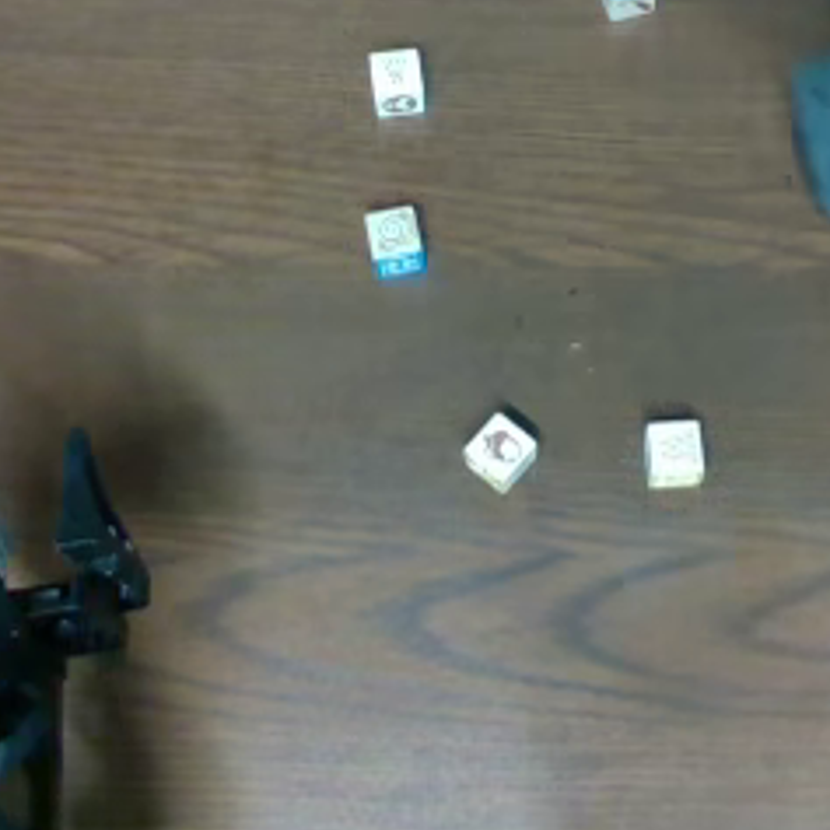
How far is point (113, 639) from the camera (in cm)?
72.6
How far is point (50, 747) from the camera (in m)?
0.685
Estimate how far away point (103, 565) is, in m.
0.711
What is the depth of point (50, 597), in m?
0.691
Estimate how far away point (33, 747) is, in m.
0.675
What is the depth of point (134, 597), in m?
0.739
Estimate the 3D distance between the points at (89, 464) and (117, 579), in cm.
5.9
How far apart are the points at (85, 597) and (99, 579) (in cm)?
2.5
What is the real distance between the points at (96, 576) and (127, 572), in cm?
1.6
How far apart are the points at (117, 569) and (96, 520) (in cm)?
2.5
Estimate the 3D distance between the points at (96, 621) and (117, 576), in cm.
2.2
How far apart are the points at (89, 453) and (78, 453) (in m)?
0.016
